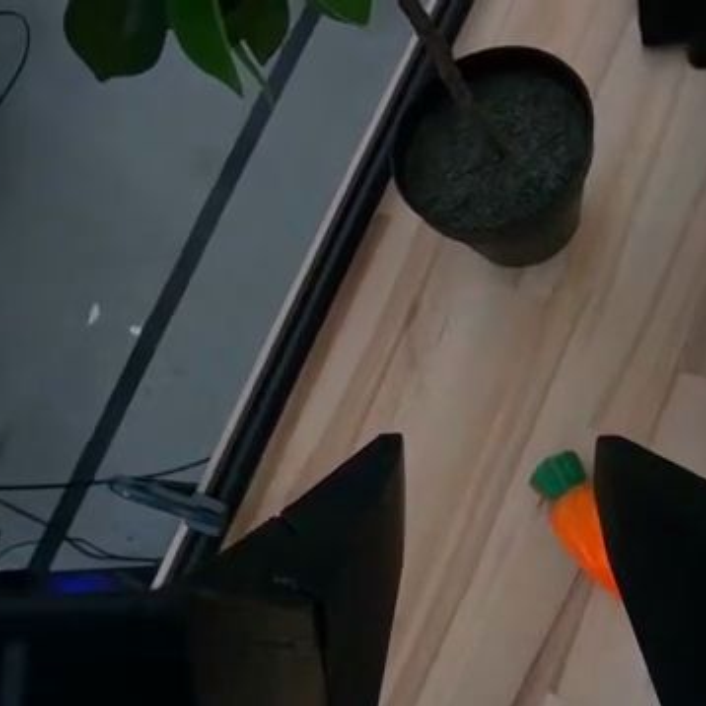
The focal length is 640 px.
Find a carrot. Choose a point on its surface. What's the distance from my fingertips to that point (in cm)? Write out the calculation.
Where the fingertips would meet: pixel (505, 472), depth ≈ 11.0 cm
Carrot: pixel (557, 480), depth ≈ 36.8 cm
Forward = object depth - fingertip depth = 36.8 - 11.0 = 25.8 cm
Right of the fingertips ≈ 5.4 cm
Down from the fingertips ≈ 5.0 cm
Total distance = sqrt(forward^2 + right^2 + down^2) = sqrt(25.8^2 + 5.4^2 + 5.0^2) = 26.8 cm
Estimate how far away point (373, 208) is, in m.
0.489
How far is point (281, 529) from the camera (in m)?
0.071
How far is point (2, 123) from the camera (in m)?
2.078
